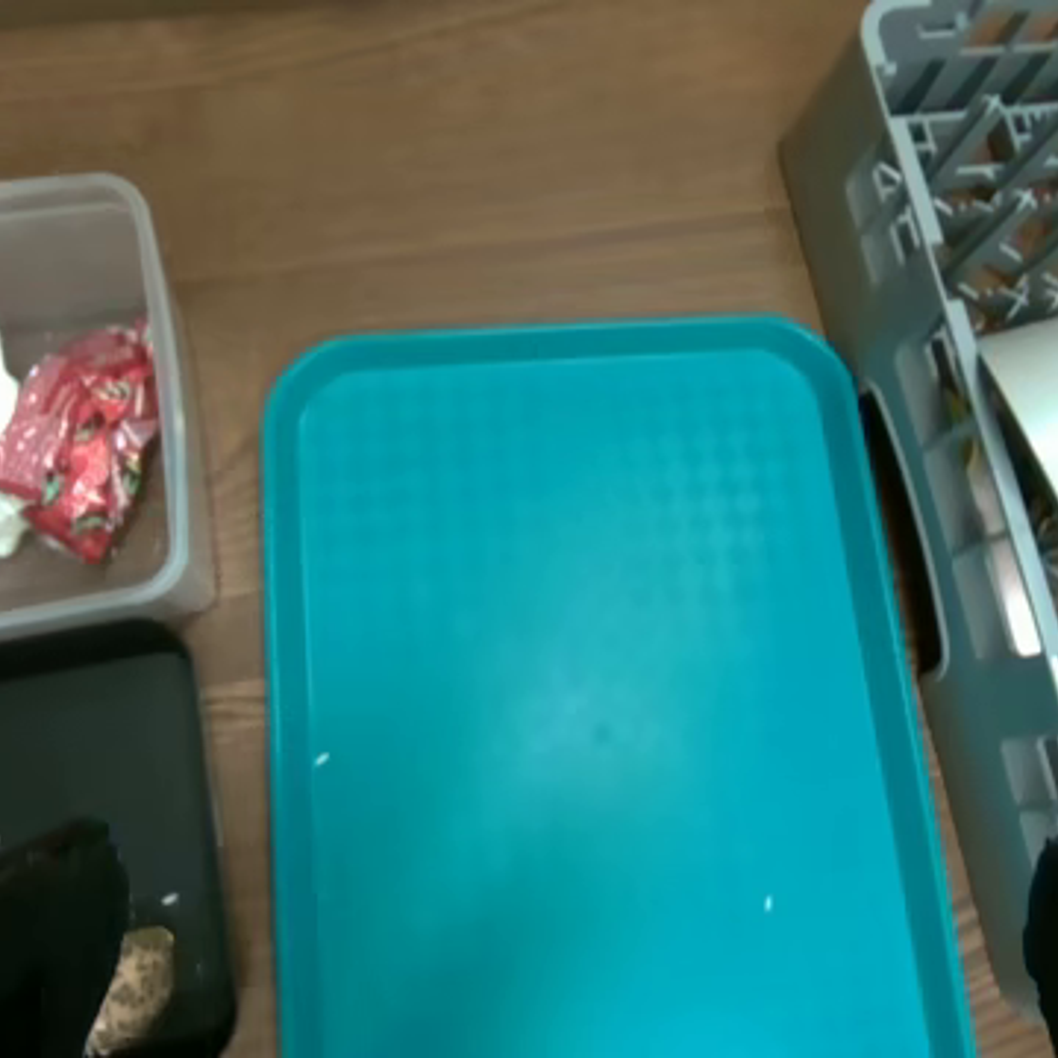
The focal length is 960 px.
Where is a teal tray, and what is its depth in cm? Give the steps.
Position in the image: (612, 853)
Edges: (271, 704), (908, 684)
Apparent size = sqrt((908 - 271)^2 + (704 - 684)^2) = 637 px
Physical size: about 30.4 cm
Depth = focal length * physical size / apparent size = 960 * 30.4 / 637 = 45.8 cm
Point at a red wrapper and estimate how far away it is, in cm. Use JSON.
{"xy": [63, 459], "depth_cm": 40.2}
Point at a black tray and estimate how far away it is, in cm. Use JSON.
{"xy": [57, 730], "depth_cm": 43.0}
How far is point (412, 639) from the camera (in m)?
0.460
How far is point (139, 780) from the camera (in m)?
0.429
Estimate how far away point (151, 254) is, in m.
0.390
